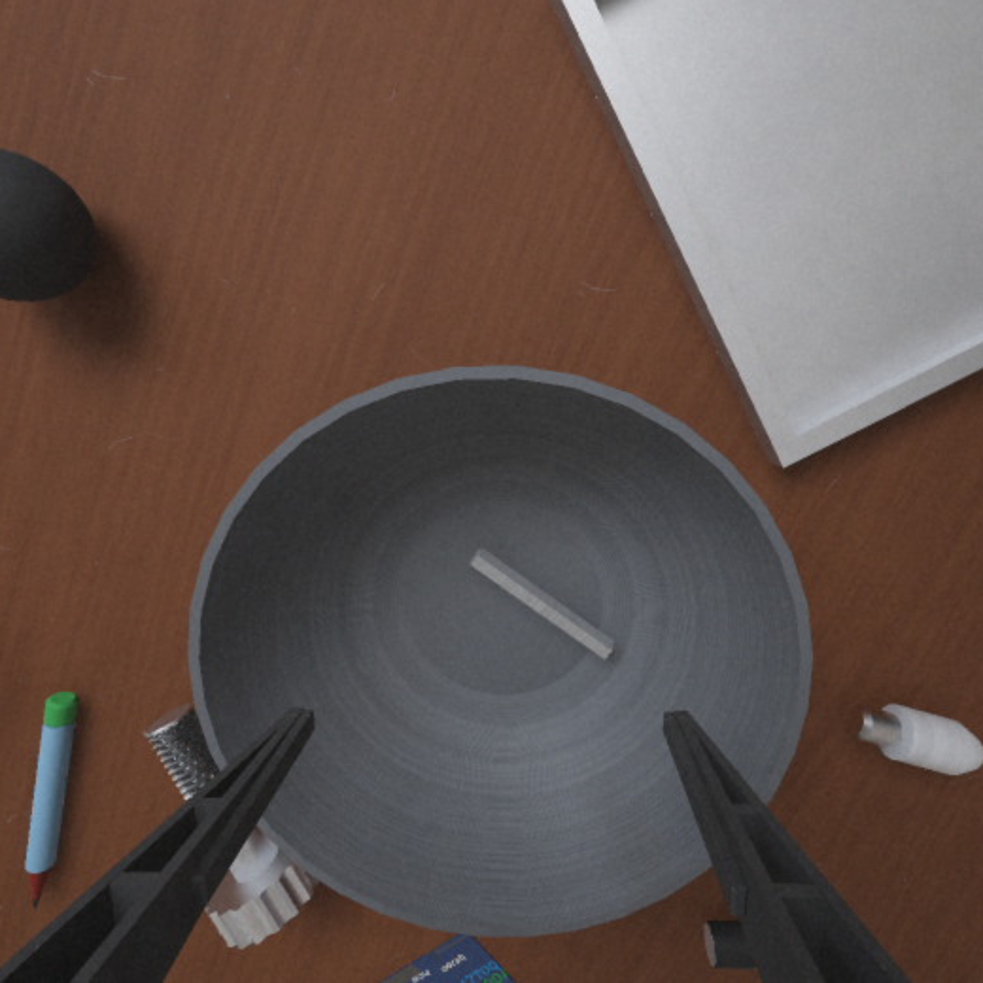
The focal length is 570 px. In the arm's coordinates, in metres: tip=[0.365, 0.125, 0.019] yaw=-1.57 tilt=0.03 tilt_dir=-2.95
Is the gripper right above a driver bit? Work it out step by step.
Driver bit: at (541, 603)
Where the gripper would land: (502, 588)
Error right in the image ≈ 0.013 m
Error up in the image ≈ -0.005 m
Image right, in the arm's axes = (cos(yaw), sin(yaw)) = (cos(-1.57), sin(-1.57)) = (0.001, -1.000)
Image up, in the arm's axes = (-sin(yaw), cos(yaw)) = (1.000, 0.001)
Move = error right · image right + error up · image up = 0.013 · (0.001, -1.000) + (-0.005) · (1.000, 0.001) = (-0.005, -0.013) m
New position = tip + move = (0.365, 0.125) + (-0.005, -0.013) = (0.360, 0.112) m
Length of the move = √((-0.005)² + (-0.013)²) = 0.014 m
Lined up (within 0.02 m)? 0.014 < 0.02, so yes
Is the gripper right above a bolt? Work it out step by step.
Bolt: at (258, 868)
Where the gripper would land: (502, 588)
Error right in the image ≈ -0.086 m
Error up in the image ≈ -0.096 m
Image right, in the arm's axes = (cos(yaw), sin(yaw)) = (cos(-1.57), sin(-1.57)) = (0.001, -1.000)
Image up, in the arm's axes = (-sin(yaw), cos(yaw)) = (1.000, 0.001)
Move = error right · image right + error up · image up = -0.086 · (0.001, -1.000) + (-0.096) · (1.000, 0.001) = (-0.096, 0.086) m
New position = tip + move = (0.365, 0.125) + (-0.096, 0.086) = (0.269, 0.211) m
Length of the move = √((-0.096)² + 0.086²) = 0.129 m
Lined up (within 0.02 m)? 0.129 ≥ 0.02, so no
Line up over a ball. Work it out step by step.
Ball: at (2, 224)
Where the gripper would land: (502, 588)
Error right in the image ≈ -0.125 m
Error up in the image ≈ 0.111 m
Image right, in the arm's axes = (cos(yaw), sin(yaw)) = (cos(-1.57), sin(-1.57)) = (0.001, -1.000)
Image up, in the arm's axes = (-sin(yaw), cos(yaw)) = (1.000, 0.001)
Move = error right · image right + error up · image up = -0.125 · (0.001, -1.000) + 0.111 · (1.000, 0.001) = (0.111, 0.125) m
New position = tip + move = (0.365, 0.125) + (0.111, 0.125) = (0.476, 0.250) m
Length of the move = √(0.111² + 0.125²) = 0.167 m
Lined up before the move (within 0.02 m)? 0.167 ≥ 0.02, so no
